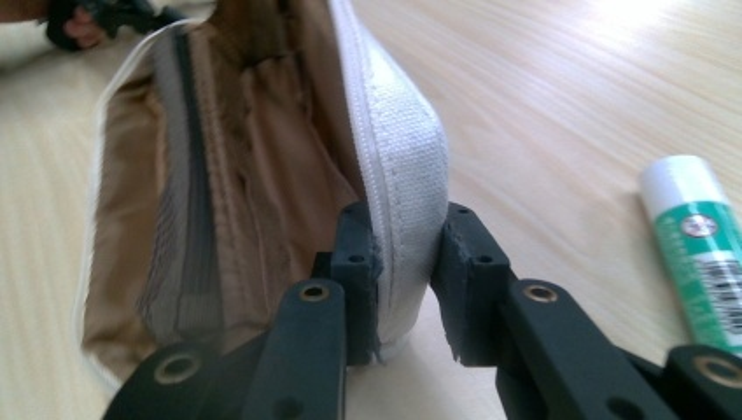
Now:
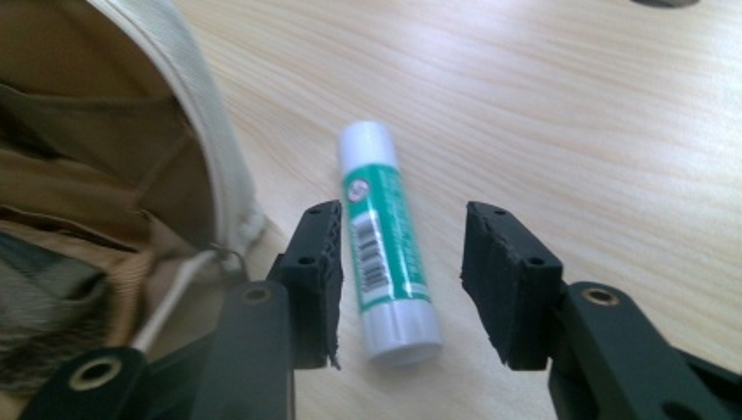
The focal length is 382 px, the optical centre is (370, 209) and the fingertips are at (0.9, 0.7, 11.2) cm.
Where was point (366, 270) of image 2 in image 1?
[730, 312]
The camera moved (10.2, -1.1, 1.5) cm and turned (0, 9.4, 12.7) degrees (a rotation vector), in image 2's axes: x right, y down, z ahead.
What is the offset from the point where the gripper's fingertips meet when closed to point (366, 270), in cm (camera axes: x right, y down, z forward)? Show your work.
In image 1: (730, 312)
Lens distortion: small
With the camera's turn undone = (730, 312) rotated by (0, -9.4, -12.7) degrees = (638, 234)
Parallax in x = 638 - 366 = 272 px
Pixels from centre = 638 - 370 = 268 px
Depth = (focal length * move right - pixels from centre * move ahead) / parallax = (382 * 10.2 - 268 * 1.5) / 272 = (3896.4 - 402) / 272 = 3494.4 / 272 = 12.8 cm
Right of the camera = (x - centre x) * depth / focal length = (366 - 370) * 12.8 / 382 = -0.1 cm
Down from the camera = (y - centre y) * depth / focal length = (270 - 209) * 12.8 / 382 = 2.0 cm
Offset = (right, down, depth) - fingertips = (-0.1, 2.0, 12.8) - (0.9, 0.7, 11.2) = (-1.0, 1.3, 1.6) cm
If I closed now, would that point be between the fingertips? no
